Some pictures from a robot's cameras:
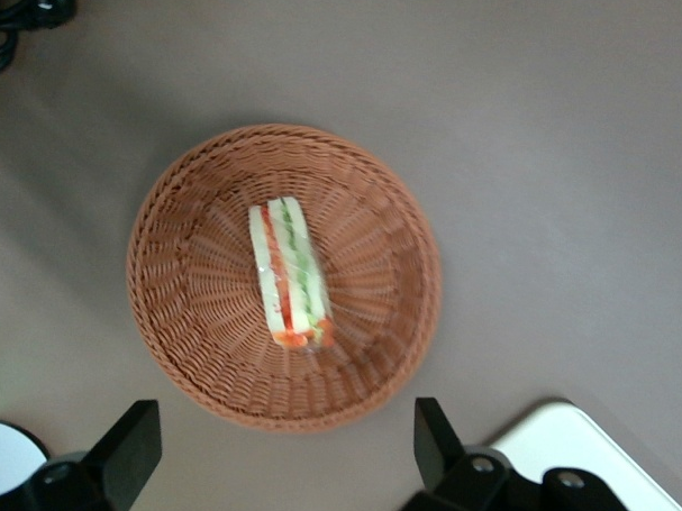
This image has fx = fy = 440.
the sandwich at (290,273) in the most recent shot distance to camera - 35 cm
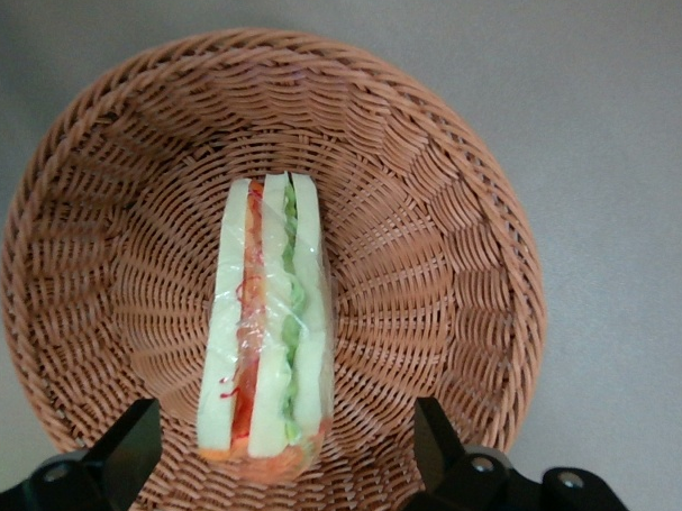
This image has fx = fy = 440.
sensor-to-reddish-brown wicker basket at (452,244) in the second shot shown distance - 24 cm
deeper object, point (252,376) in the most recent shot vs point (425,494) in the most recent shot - point (252,376) in the most recent shot
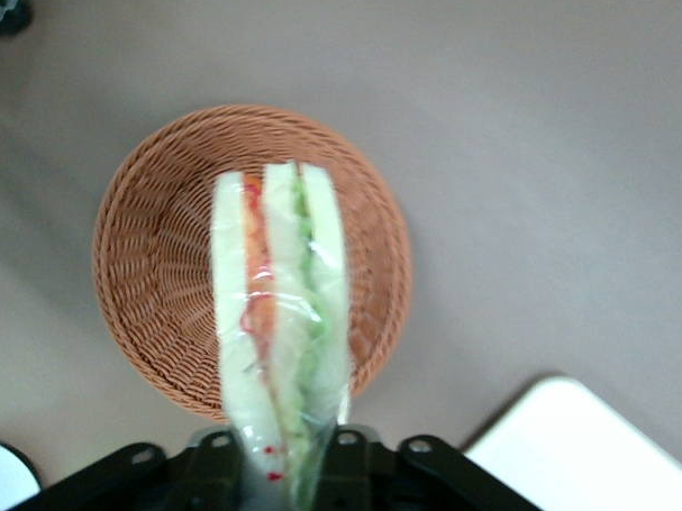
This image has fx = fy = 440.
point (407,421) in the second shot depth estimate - 27 cm
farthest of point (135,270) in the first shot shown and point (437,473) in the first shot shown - point (135,270) in the first shot shown
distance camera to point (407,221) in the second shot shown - 25 cm
